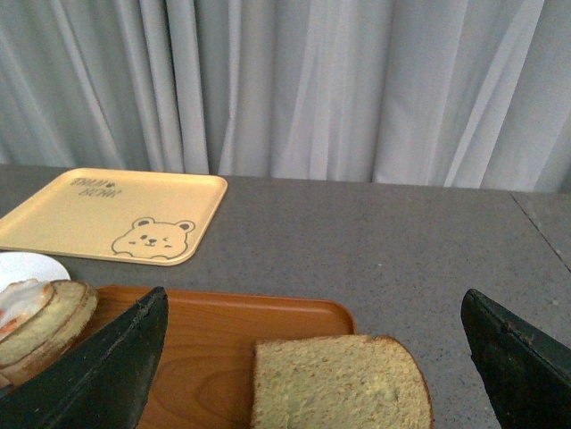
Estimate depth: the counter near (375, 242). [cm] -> 49.7cm from the camera.
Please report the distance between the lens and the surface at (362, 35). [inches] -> It's about 20.1in away.
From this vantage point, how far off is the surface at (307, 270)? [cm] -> Roughly 45.2cm from the viewpoint.
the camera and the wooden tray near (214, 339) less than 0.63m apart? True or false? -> True.
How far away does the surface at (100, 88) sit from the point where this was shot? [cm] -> Looks like 60.0cm.
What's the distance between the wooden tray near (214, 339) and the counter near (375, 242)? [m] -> approx 0.255m
